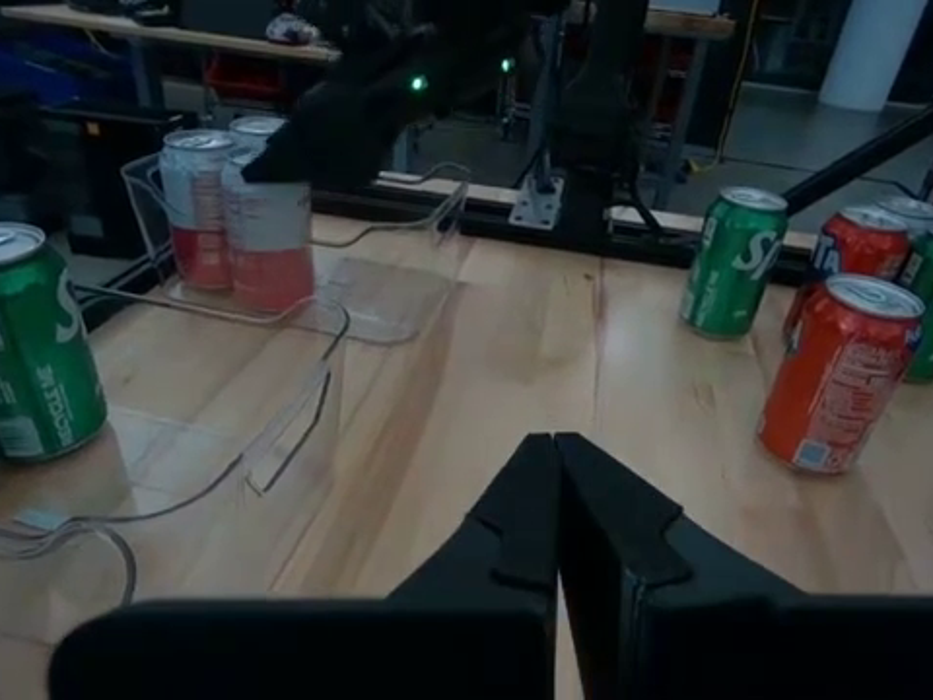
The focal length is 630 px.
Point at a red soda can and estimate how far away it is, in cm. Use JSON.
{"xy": [197, 148], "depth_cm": 49.2}
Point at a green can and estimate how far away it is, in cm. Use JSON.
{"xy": [745, 220], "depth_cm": 50.7}
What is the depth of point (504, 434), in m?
0.426
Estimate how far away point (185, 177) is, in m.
0.490
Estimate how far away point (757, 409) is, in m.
0.479
